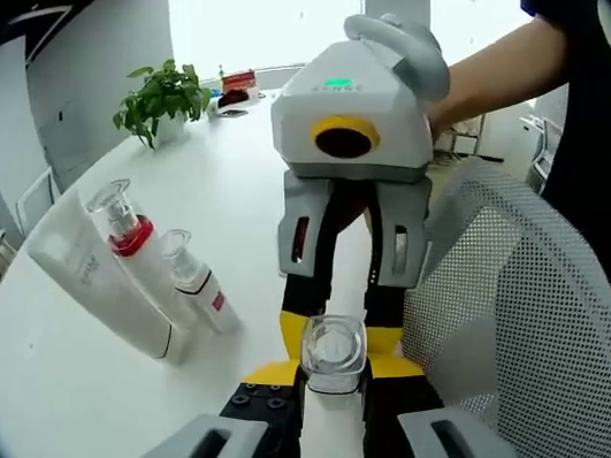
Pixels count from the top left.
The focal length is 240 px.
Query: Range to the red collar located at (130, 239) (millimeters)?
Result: 154 mm
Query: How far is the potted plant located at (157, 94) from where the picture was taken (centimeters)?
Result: 63.4 cm
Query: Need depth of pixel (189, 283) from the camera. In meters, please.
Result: 0.165 m
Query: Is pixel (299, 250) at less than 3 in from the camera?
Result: no
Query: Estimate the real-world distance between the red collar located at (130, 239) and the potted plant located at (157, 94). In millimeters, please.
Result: 776 mm
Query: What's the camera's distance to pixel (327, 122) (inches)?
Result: 3.3 in
